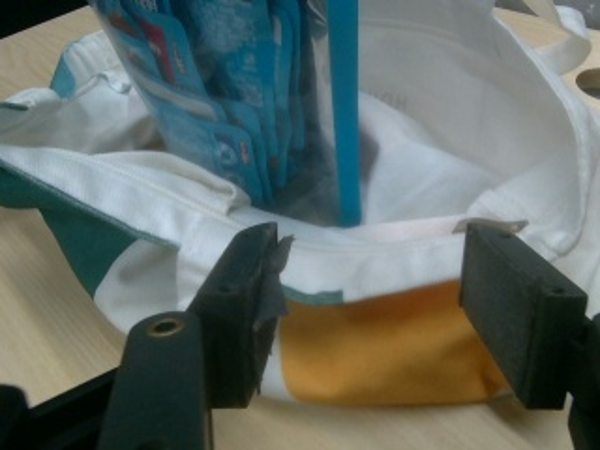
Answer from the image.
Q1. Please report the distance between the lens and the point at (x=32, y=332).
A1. 21.8 centimeters

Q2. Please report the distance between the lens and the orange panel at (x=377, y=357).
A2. 15.6 centimeters

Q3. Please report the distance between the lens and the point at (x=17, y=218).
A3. 27.4 centimeters

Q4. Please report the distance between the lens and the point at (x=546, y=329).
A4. 6.7 centimeters

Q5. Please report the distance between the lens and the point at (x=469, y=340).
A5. 14.9 centimeters

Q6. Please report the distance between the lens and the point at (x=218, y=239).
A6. 15.3 centimeters

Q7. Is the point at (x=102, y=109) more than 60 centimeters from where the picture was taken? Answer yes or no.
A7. no

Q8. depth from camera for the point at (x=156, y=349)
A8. 6.4 centimeters

